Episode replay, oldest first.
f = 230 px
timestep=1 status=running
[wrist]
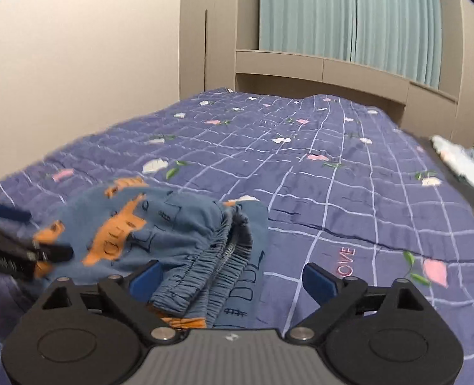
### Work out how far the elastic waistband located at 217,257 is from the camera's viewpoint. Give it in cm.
15.7 centimetres

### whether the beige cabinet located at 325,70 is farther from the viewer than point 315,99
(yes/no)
Yes

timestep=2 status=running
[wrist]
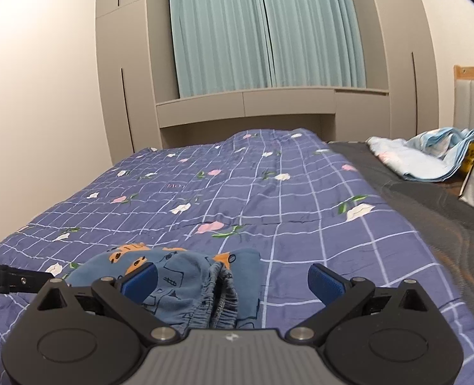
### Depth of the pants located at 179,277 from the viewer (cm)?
20.5 centimetres

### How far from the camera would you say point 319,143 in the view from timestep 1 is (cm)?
48.8 centimetres

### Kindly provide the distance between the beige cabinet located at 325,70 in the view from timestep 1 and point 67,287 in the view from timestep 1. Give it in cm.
187.0 centimetres

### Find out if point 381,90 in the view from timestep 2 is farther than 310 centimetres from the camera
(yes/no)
No

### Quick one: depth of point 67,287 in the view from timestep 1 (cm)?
6.9 centimetres

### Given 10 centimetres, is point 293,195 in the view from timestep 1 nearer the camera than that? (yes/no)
No

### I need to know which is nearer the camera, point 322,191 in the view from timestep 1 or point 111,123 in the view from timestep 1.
Point 322,191 in the view from timestep 1

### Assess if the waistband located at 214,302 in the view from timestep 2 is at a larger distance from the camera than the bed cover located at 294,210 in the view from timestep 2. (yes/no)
No

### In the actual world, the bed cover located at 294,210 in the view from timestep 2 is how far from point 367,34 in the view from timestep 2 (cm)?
213.1 centimetres

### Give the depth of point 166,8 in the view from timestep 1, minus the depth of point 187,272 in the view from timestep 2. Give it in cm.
128.8 centimetres

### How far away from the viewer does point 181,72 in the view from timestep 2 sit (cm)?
203.7 centimetres

